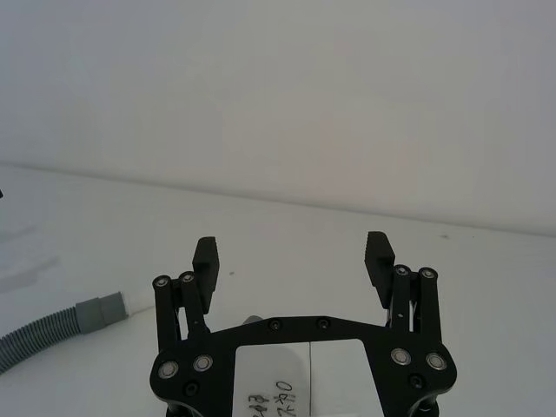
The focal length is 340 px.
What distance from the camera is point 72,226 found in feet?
1.36

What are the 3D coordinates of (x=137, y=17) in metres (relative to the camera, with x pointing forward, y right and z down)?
(0.404, -0.170, -0.228)

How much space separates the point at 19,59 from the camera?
1.509 feet

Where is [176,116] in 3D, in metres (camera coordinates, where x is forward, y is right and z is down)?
(0.463, -0.140, -0.125)

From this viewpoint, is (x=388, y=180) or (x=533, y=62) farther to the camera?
(x=388, y=180)

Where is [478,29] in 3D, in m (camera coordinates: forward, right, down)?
(0.336, 0.197, -0.179)

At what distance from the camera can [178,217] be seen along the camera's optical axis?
441 mm

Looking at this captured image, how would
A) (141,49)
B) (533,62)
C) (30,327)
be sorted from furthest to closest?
(141,49) → (533,62) → (30,327)

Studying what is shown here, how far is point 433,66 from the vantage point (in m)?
0.36

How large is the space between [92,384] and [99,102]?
0.38 m

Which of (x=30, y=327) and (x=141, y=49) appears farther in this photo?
(x=141, y=49)

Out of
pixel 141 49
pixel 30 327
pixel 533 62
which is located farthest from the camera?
pixel 141 49

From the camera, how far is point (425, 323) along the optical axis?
128 mm

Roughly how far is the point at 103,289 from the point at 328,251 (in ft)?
0.79

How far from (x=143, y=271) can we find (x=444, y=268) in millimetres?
327

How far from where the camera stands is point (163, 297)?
0.462 ft

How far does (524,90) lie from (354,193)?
216 mm

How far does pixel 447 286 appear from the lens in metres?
0.36

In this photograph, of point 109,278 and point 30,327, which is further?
point 109,278

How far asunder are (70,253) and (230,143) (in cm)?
23.3

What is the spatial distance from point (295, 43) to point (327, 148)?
12.9cm

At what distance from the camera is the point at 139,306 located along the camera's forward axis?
1.036 ft

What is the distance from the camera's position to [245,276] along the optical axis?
0.36m
